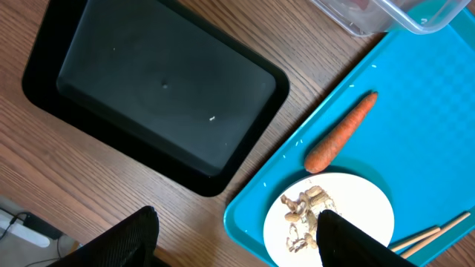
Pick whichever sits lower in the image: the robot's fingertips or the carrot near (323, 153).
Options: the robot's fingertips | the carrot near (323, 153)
the robot's fingertips
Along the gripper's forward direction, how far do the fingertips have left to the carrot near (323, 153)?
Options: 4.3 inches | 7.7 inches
7.7 inches
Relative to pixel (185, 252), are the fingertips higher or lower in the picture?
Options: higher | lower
higher
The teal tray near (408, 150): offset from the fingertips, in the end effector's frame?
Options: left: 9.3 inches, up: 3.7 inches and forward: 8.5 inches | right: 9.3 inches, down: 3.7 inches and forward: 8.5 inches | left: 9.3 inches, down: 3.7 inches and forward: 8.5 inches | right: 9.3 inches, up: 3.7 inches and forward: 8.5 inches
right: 9.3 inches, down: 3.7 inches and forward: 8.5 inches
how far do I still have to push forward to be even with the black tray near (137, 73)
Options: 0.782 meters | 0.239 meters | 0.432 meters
0.239 meters
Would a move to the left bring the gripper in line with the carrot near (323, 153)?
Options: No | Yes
No
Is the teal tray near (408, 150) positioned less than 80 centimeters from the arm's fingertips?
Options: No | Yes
Yes
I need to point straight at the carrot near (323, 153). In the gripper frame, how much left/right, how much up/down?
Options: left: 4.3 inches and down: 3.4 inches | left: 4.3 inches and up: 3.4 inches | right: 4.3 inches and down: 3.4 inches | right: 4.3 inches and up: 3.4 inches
right: 4.3 inches and down: 3.4 inches
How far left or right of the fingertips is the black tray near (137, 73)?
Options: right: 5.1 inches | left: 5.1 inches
left: 5.1 inches
